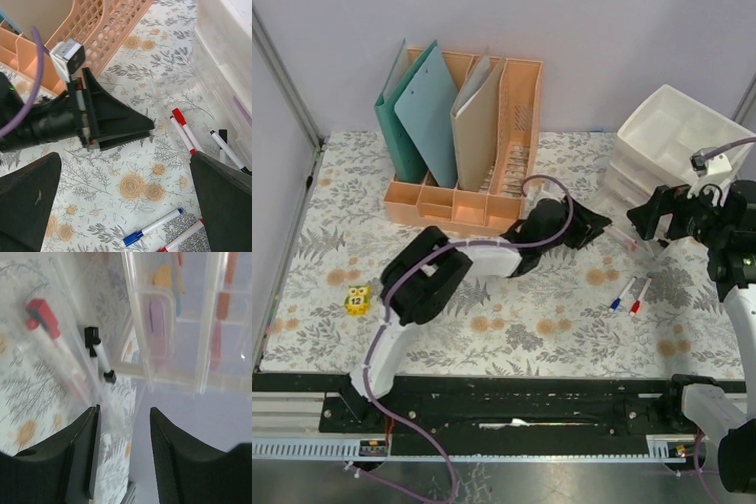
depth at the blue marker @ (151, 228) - 35.8 centimeters.
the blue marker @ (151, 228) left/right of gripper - Right.
